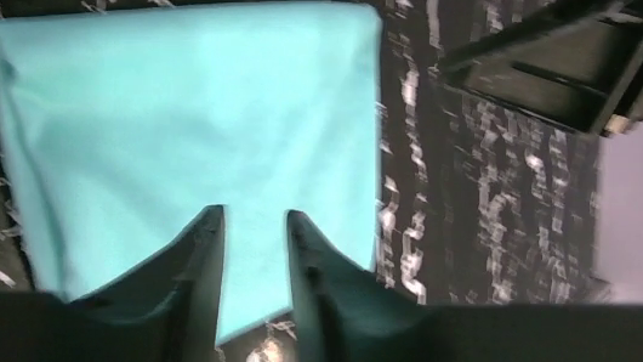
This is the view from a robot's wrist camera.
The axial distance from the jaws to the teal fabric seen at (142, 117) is nine centimetres.
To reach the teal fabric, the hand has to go left.
